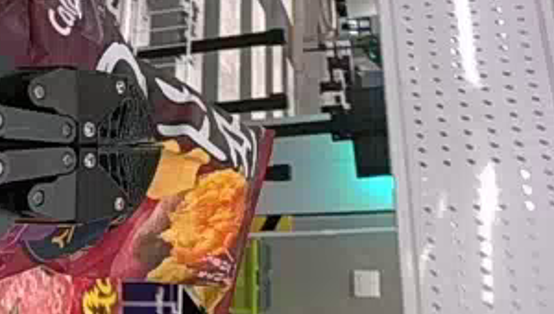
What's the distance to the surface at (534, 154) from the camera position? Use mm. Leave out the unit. 408
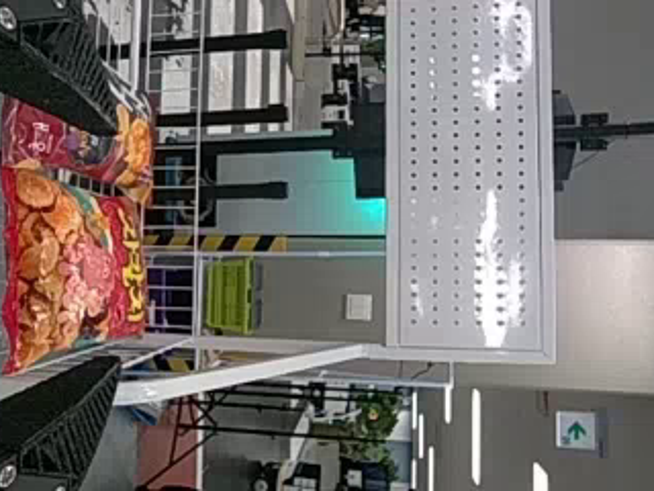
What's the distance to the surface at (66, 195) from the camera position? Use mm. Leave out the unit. 398
